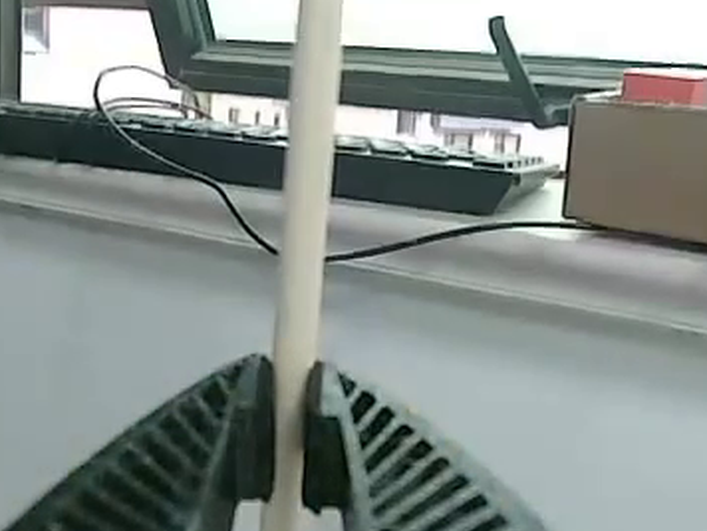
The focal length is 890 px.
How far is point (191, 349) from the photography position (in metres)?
0.50

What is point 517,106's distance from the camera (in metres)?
0.74

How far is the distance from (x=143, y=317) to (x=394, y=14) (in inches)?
16.48

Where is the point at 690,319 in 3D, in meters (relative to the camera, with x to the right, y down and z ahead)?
(0.129, 0.020, 0.348)

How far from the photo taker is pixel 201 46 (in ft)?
2.86

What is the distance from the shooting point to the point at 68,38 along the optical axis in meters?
0.94

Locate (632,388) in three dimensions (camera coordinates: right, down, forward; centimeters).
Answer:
(12.0, 5.3, 39.0)

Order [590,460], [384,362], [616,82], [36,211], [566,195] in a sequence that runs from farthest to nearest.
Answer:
[616,82]
[36,211]
[384,362]
[590,460]
[566,195]

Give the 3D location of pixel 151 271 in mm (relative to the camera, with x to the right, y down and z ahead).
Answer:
(-114, 3, 507)

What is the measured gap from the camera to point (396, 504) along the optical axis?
100 mm

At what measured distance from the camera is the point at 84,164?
0.48 metres

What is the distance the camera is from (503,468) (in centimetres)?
42.6

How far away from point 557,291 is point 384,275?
96 millimetres

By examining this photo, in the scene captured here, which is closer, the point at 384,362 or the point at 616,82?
the point at 384,362

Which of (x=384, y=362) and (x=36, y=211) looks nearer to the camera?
(x=384, y=362)

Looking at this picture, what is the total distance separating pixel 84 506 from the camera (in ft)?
0.32

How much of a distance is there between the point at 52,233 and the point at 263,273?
0.499 ft

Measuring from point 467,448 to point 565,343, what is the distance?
0.07m

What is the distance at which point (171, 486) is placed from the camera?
0.332 feet

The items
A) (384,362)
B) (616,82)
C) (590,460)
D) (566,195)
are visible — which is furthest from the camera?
(616,82)

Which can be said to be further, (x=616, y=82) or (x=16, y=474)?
(x=616, y=82)

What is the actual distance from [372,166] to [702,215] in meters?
0.14

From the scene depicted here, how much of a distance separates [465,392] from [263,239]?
120 millimetres
